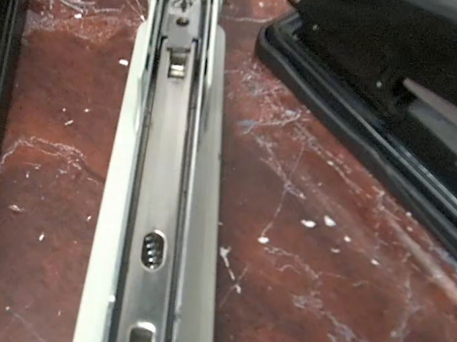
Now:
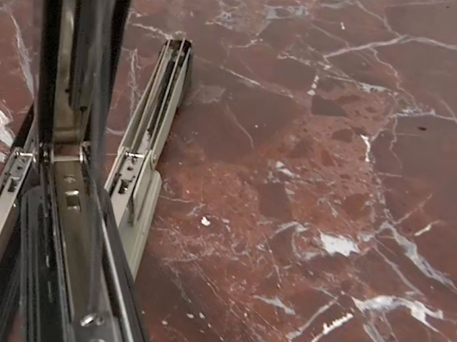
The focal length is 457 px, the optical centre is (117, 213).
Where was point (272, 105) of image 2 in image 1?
out of view
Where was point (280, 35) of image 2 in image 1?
out of view
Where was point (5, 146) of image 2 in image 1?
out of view
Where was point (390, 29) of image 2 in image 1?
out of view
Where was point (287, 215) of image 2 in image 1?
hidden
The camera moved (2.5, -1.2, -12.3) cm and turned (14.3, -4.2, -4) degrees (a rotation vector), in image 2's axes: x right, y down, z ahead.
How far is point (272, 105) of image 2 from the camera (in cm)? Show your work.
Match in image 1: out of view, so can't triangulate
Estimated depth ≈ 36.1 cm
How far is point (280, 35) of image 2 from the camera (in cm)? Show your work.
Match in image 1: out of view, so can't triangulate
Estimated depth ≈ 43.0 cm
